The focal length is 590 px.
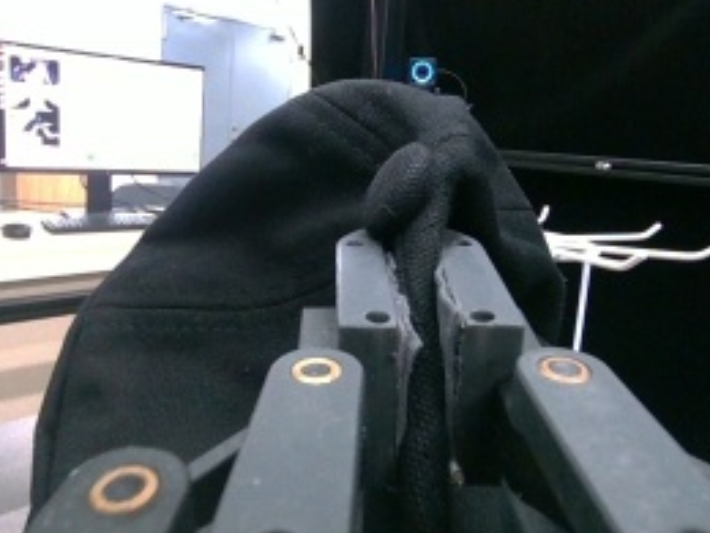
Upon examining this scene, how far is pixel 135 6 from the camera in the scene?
3938 mm

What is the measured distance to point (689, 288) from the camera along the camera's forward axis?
1.20m

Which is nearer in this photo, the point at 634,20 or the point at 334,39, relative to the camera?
the point at 634,20

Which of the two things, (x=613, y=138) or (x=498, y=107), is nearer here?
(x=613, y=138)

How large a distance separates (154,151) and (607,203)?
1.43m

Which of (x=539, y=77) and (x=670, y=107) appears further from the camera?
(x=539, y=77)

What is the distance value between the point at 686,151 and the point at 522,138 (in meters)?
0.38

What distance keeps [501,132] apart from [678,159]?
0.44 m

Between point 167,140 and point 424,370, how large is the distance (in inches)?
81.76

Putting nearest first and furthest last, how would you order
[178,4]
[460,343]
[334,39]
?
[460,343]
[334,39]
[178,4]

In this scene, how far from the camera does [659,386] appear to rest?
125.9 cm

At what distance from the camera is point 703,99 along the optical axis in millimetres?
1162

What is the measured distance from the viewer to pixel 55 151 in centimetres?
178.2

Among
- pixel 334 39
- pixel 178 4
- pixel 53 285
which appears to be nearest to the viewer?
pixel 53 285

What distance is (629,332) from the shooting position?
50.82 inches

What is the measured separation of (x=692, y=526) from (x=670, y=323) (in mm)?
1334

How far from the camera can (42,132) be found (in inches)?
68.90

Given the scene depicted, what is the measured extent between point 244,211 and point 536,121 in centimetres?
139.9

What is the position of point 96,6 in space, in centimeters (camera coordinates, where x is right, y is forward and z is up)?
(-167.4, 372.8, 168.4)

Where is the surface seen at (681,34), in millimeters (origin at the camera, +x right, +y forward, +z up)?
(655, 1179, 467)

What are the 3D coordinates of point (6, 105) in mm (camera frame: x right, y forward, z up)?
(-1011, 1672, 468)

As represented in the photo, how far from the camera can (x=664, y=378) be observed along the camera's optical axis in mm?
1249

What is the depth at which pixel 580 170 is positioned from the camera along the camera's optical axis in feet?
4.30
